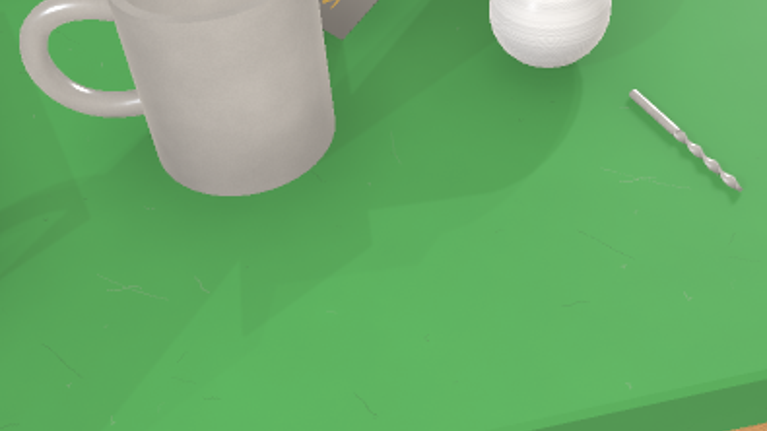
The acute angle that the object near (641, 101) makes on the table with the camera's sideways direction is 64°.
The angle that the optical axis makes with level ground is 47°.
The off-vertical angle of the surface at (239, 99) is 0°.
